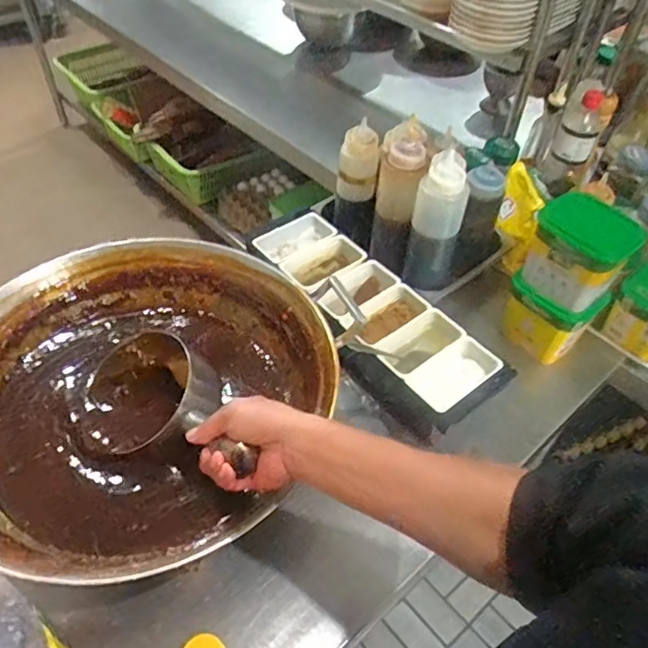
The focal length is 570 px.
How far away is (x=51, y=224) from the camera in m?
2.176

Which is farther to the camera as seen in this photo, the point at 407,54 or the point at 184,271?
the point at 407,54

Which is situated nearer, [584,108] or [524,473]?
[524,473]

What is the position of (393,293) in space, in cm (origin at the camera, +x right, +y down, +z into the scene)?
(11.5, -5.0, 94.5)

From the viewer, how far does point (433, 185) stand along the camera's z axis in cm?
86.4

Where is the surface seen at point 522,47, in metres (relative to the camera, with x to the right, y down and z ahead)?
(0.362, -0.503, 1.039)

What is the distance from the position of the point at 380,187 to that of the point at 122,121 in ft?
5.714

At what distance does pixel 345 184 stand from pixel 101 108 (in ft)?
5.623

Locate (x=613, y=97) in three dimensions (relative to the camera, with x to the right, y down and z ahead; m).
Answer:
(0.553, -0.433, 1.087)

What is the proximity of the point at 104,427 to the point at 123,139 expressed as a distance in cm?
190.2

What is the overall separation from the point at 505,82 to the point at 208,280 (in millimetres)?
977

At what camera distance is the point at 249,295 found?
0.846 metres

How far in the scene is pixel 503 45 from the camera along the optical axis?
1.057 meters

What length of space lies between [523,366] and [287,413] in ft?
2.204

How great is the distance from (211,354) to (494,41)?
77.8 centimetres

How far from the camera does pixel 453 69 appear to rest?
1.938 m

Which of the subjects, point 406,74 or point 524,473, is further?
point 406,74

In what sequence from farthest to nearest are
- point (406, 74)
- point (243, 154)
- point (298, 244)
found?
point (243, 154) → point (406, 74) → point (298, 244)

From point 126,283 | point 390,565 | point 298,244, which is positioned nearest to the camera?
point 390,565

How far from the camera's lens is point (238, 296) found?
85.6 centimetres

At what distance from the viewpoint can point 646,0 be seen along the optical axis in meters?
1.173

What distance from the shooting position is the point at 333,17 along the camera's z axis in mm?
1713

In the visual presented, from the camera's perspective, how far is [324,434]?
513mm
